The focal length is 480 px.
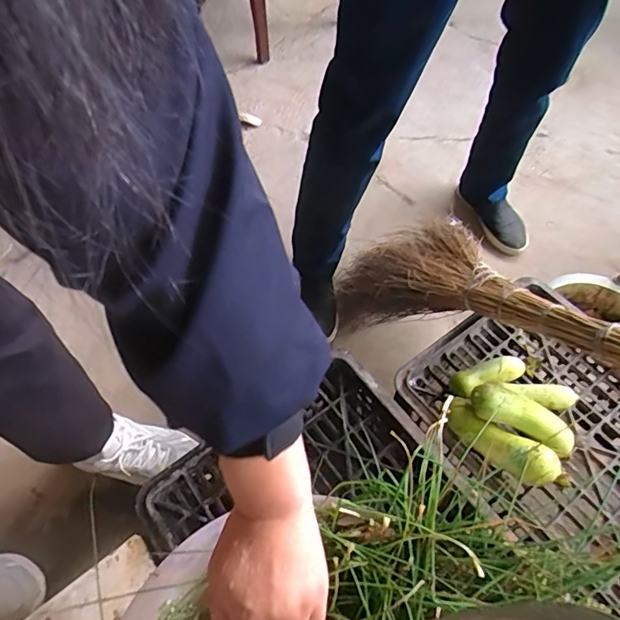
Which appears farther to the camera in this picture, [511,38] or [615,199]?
[615,199]

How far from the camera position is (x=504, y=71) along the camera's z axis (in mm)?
745

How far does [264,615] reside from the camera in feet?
1.124

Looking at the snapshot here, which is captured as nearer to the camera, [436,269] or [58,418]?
[58,418]

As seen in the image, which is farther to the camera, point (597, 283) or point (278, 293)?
point (597, 283)

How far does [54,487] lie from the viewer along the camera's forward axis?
855mm

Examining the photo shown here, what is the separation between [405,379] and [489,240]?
51.9 centimetres

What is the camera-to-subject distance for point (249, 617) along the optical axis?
0.343 meters

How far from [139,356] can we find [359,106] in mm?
484

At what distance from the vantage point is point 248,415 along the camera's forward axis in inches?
11.67

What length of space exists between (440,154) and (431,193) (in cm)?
13.9

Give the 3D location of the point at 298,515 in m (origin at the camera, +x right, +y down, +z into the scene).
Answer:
(-0.008, 0.153, 0.360)

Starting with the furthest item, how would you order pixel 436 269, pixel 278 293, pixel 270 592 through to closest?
pixel 436 269 → pixel 270 592 → pixel 278 293

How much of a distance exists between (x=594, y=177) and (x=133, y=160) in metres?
1.190

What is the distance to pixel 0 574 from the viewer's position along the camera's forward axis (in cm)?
73.1

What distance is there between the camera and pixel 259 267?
0.253m

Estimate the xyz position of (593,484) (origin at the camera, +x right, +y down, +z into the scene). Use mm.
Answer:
(364, 223, 620)

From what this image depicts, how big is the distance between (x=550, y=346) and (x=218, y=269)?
628 millimetres

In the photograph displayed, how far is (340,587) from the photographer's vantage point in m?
0.436

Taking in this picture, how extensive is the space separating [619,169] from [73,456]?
1.291 metres

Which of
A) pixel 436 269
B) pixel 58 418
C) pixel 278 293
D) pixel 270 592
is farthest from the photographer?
pixel 436 269

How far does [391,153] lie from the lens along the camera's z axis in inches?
47.17

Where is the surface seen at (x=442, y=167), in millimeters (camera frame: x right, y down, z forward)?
(317, -340, 1158)
